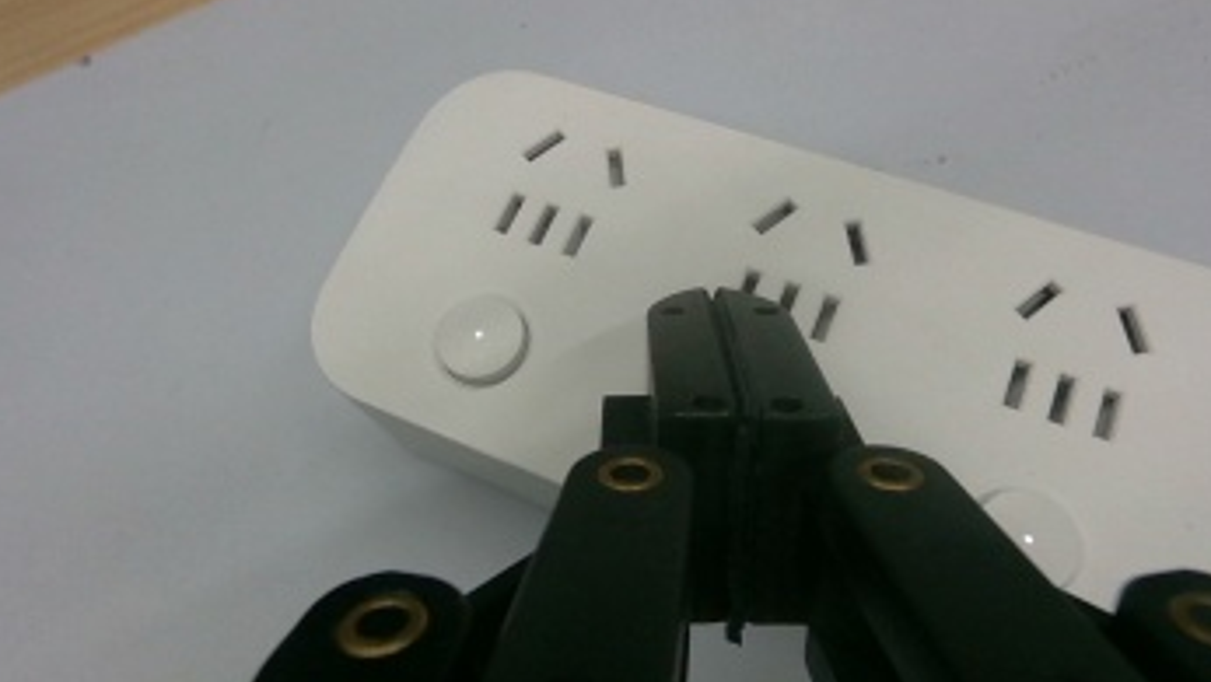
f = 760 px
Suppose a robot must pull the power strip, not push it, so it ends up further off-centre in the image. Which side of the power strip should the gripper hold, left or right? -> Right
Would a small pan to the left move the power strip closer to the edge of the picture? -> Yes
